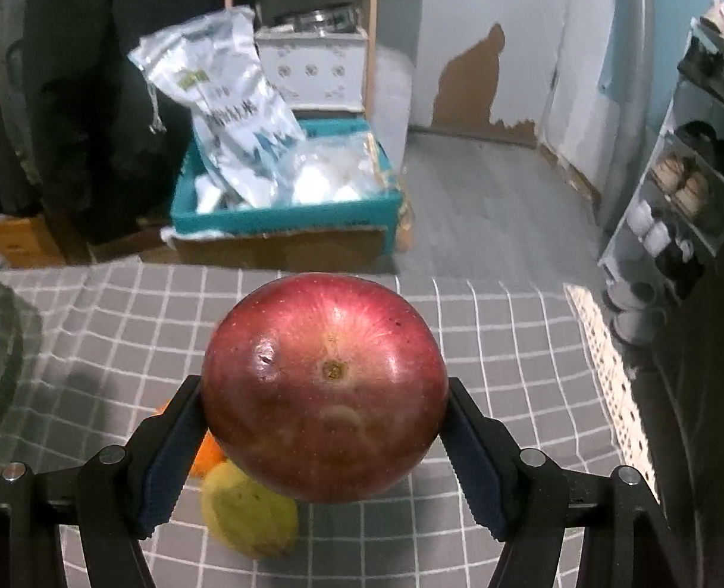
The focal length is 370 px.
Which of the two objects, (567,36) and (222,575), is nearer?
(222,575)

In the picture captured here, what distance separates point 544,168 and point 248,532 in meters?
1.779

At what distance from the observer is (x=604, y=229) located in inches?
47.98

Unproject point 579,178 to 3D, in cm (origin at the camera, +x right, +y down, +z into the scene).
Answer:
(103.0, -52.6, 143.6)

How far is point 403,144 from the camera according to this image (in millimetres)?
1146

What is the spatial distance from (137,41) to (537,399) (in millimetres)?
750

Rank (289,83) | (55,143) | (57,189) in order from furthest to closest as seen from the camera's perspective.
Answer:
(289,83) → (57,189) → (55,143)

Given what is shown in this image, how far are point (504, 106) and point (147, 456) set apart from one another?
6.119 feet

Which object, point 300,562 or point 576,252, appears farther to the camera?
point 576,252

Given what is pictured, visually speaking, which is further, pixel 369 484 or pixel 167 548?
pixel 167 548

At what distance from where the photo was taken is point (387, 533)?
242mm

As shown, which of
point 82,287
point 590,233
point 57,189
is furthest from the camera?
point 590,233

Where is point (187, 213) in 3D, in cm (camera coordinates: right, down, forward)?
(-27.3, -12.7, 52.1)

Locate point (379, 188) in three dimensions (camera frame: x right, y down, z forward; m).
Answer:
(0.027, -0.157, 0.533)

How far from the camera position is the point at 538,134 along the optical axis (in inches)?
63.52

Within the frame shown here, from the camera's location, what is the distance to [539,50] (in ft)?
4.165

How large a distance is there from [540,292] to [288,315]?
0.365 metres

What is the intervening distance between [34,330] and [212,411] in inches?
15.86

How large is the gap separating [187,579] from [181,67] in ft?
2.004

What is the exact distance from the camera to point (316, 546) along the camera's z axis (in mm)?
230

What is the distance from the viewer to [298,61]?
24.21 inches

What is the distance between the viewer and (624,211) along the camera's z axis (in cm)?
112.0

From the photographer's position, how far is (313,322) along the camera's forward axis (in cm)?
9.2
